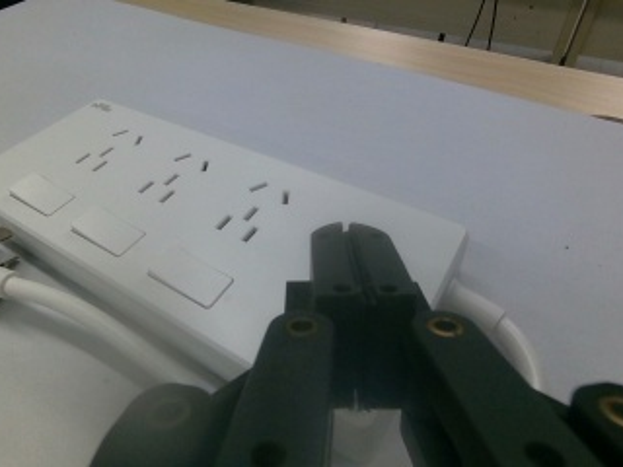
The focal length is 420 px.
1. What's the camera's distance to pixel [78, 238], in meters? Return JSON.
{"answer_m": 0.161}
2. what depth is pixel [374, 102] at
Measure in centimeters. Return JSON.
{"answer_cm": 26.3}
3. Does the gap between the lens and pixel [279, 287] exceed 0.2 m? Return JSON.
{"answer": false}
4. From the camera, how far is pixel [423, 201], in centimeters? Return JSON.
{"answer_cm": 20.2}
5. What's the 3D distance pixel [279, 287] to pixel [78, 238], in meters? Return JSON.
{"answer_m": 0.083}
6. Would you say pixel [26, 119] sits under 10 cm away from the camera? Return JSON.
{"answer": false}
